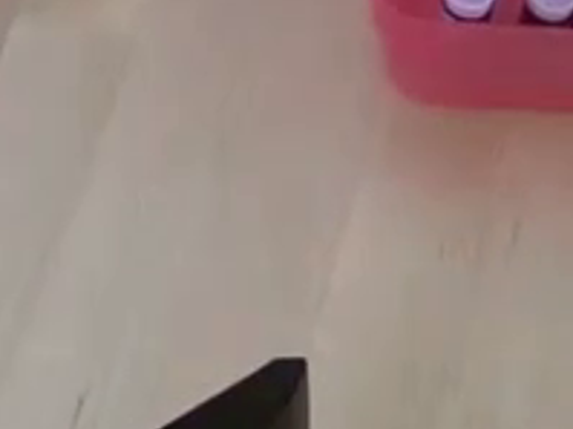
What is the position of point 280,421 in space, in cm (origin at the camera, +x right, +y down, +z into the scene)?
(0.0, 2.0, 9.0)

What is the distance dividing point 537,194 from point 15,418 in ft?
0.63

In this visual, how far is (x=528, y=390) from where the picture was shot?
0.30 meters

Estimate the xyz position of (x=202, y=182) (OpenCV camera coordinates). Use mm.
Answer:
(-28, -11, 335)

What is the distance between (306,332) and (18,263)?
101 mm

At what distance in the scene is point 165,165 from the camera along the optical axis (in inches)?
13.32

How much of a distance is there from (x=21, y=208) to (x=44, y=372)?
59mm

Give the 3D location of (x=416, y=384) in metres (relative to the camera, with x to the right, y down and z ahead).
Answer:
(0.044, 0.056, 0.305)

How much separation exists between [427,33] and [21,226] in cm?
15.4

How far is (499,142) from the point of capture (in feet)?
1.09

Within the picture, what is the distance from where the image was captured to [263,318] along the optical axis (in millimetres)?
317

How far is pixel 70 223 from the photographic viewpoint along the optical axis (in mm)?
333

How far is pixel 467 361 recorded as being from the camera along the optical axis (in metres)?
0.31

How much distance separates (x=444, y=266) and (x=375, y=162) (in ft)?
0.15

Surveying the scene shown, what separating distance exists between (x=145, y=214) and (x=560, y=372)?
152mm

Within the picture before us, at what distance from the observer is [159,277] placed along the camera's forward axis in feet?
1.06

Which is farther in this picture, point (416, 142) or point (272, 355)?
point (416, 142)

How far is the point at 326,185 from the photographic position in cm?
33.1

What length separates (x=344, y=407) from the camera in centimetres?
30.4
